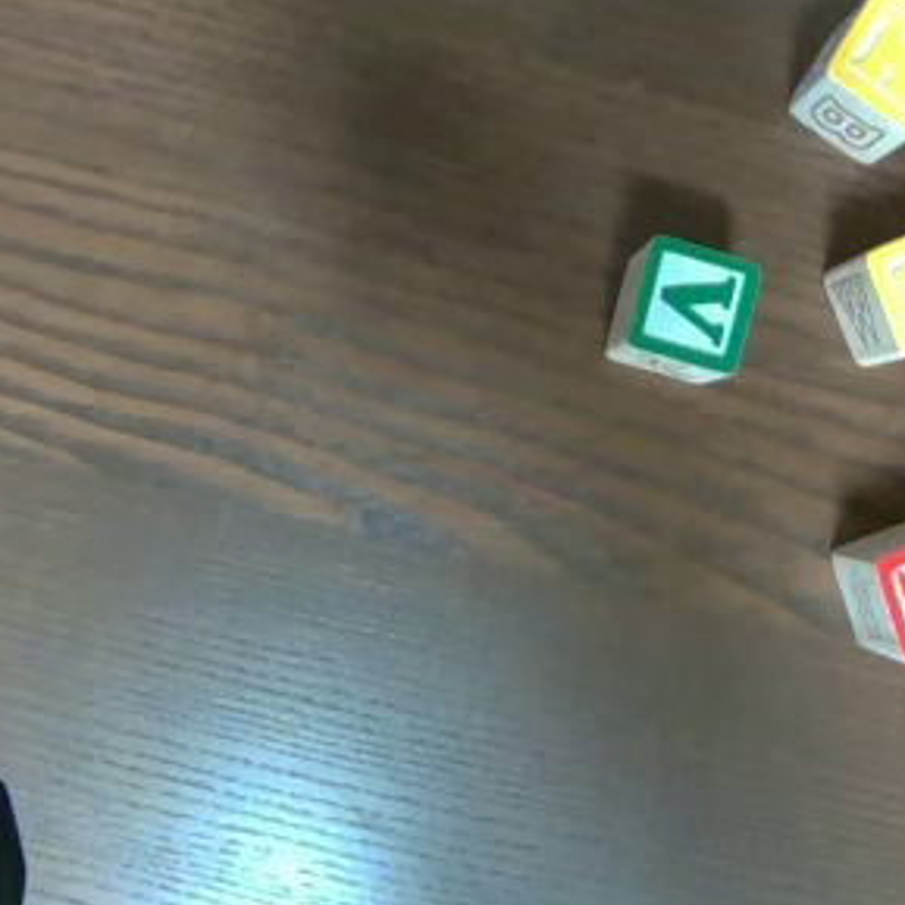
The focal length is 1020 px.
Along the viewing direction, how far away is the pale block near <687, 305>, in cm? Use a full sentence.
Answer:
From the lens, the pale block near <687, 305> is about 26.3 centimetres away.
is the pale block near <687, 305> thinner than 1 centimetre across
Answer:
No.
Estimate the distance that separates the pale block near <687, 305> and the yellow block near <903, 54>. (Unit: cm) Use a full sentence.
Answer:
The 3D distance between the pale block near <687, 305> and the yellow block near <903, 54> comes to 8.8 centimetres.
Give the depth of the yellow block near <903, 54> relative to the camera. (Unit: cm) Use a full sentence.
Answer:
Along the camera's viewing axis, the yellow block near <903, 54> is 26.6 centimetres out.
